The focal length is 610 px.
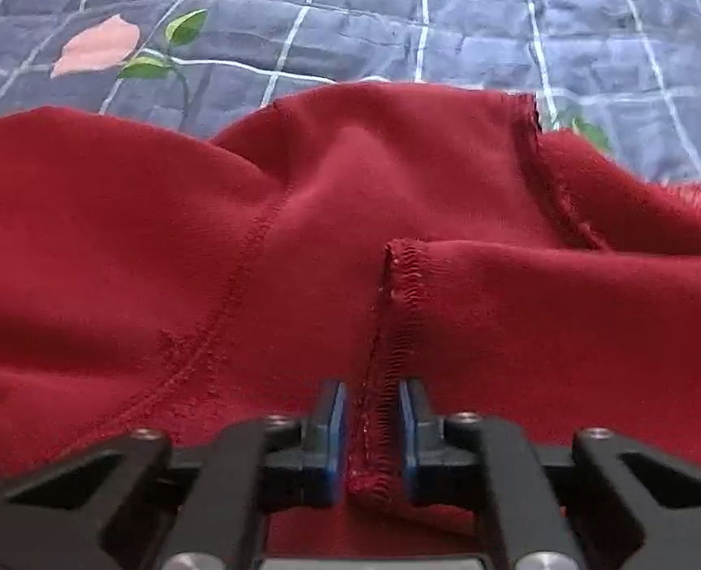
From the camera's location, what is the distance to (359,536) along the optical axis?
0.503 ft

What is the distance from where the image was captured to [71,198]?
0.628ft

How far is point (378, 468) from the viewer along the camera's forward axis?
15.6 centimetres

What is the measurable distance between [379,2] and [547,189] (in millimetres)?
174

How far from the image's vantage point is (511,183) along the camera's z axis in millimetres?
221

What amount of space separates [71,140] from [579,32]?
0.287 metres

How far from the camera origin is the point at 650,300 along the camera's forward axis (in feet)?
0.570

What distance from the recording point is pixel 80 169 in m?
0.196

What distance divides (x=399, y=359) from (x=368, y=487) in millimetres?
38

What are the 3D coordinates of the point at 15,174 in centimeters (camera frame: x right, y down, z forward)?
(-12.3, -3.9, 19.4)

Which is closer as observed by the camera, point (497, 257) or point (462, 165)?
point (497, 257)

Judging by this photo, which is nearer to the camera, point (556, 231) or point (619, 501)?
point (619, 501)

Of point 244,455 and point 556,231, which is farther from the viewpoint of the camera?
point 556,231

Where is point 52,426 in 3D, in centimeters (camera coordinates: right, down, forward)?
(-7.9, 3.8, 14.3)

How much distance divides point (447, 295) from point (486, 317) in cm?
1.3

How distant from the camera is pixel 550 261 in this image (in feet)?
0.593

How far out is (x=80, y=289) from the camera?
17.2 cm

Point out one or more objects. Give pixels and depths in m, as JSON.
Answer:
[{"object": "red garment", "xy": [283, 255], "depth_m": 0.185}]
